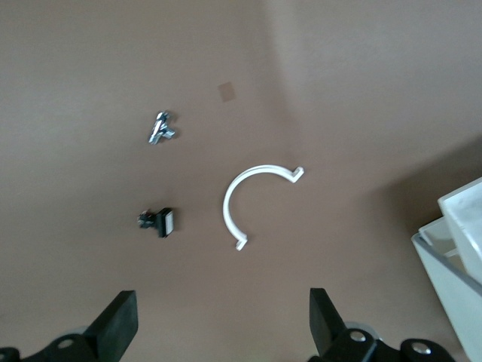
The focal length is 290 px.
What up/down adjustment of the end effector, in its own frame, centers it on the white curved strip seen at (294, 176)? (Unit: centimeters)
4.3cm up
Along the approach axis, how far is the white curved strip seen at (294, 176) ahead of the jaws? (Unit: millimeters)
381mm
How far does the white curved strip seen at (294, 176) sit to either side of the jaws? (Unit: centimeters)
10.3cm to the right
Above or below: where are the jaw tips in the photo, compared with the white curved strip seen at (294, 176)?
below
